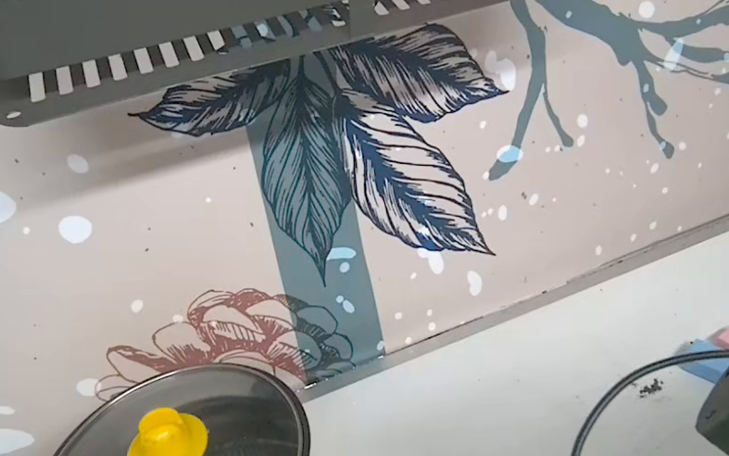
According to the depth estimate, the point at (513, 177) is 64 centimetres from the camera.
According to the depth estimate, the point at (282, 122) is 53 centimetres from the camera.
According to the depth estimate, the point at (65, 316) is 52 centimetres from the camera.
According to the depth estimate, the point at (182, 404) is 42 centimetres from the camera.
